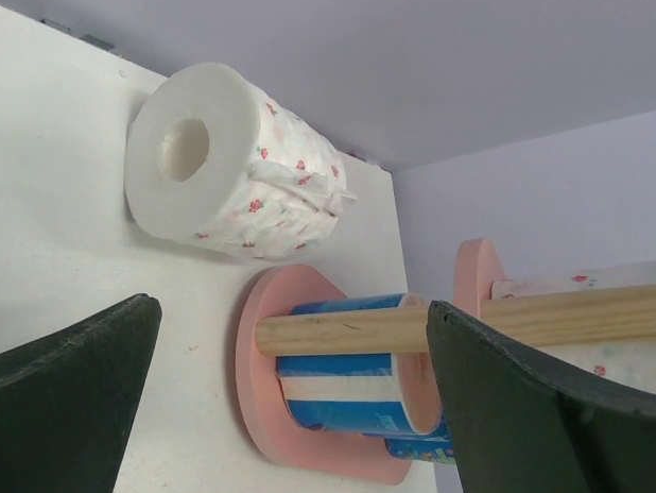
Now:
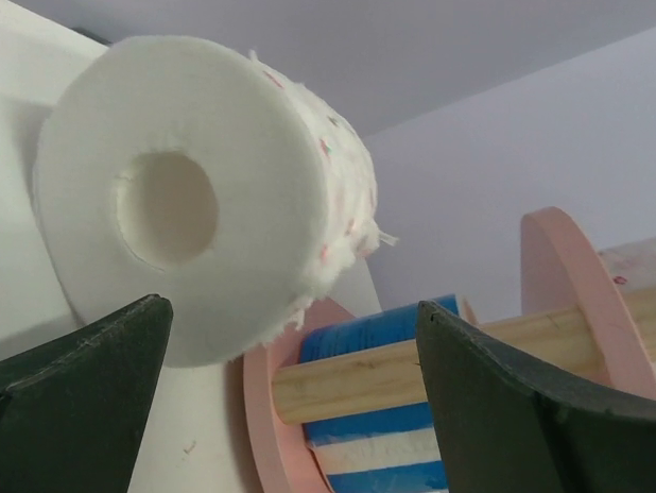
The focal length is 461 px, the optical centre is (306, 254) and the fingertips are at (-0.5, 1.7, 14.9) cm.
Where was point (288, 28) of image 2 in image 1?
[329, 79]
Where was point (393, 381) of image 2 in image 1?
[328, 334]
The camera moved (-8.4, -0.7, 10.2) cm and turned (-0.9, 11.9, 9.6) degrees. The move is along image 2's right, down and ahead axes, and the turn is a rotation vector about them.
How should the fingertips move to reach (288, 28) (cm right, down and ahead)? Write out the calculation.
Match in image 1: (329, 79)
Lens distortion: small
With the camera's turn undone = (329, 79) rotated by (0.9, -11.9, -9.6) degrees = (202, 74)
Disparity in x = 202 - 288 = -86 px
Pixels from centre = 202 - 306 = -104 px
Depth = (focal length * move right - pixels from centre * move ahead) / disparity = (461 * (-8.4) - (-104) * 10.2) / (-86) = (-3872.4 - (-1060.8)) / (-86) = -2811.6 / (-86) = 32.7 cm
Right of the camera ≈ -1.3 cm
Down from the camera ≈ -16.2 cm
Offset = (right, down, depth) - fingertips = (-1.3, -16.2, 32.7) - (-0.5, 1.7, 14.9) = (-0.8, -17.9, 17.8) cm
Would closing now pinch that exact spot? no
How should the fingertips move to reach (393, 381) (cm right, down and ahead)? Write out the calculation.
Match in image 1: (328, 334)
Lens distortion: small
With the camera's turn undone = (328, 334) rotated by (0.9, -11.9, -9.6) degrees = (245, 330)
Disparity in x = 245 - 393 = -148 px
Pixels from centre = 245 - 306 = -61 px
Depth = (focal length * move right - pixels from centre * move ahead) / disparity = (461 * (-8.4) - (-61) * 10.2) / (-148) = (-3872.4 - (-622.2)) / (-148) = -3250.2 / (-148) = 22.0 cm
Right of the camera = (x - centre x) * depth / focal length = (393 - 306) * 22.0 / 461 = 4.2 cm
Down from the camera = (y - centre y) * depth / focal length = (381 - 254) * 22.0 / 461 = 6.1 cm
Offset = (right, down, depth) - fingertips = (4.2, 6.1, 22.0) - (-0.5, 1.7, 14.9) = (4.7, 4.4, 7.1) cm
Would closing now pinch that exact spot? no
